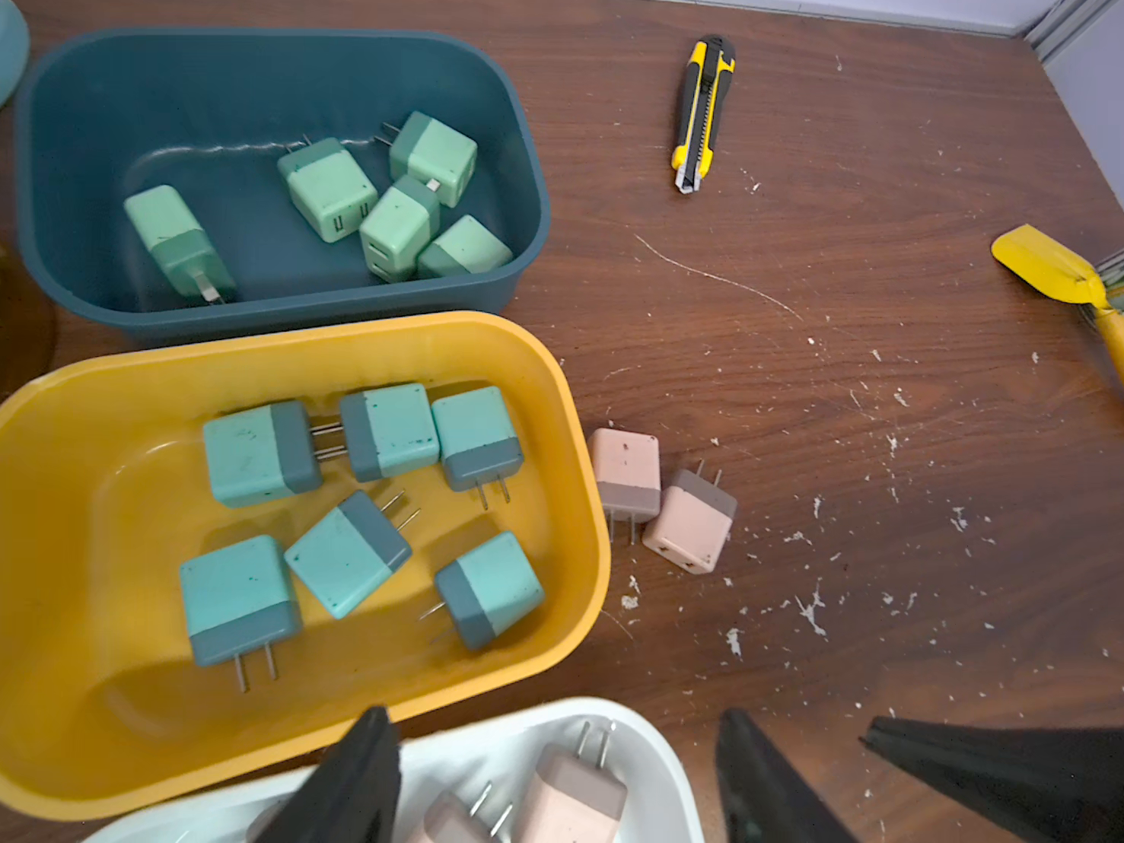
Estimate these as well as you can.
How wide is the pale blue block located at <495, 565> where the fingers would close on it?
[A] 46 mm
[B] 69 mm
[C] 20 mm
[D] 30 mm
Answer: D
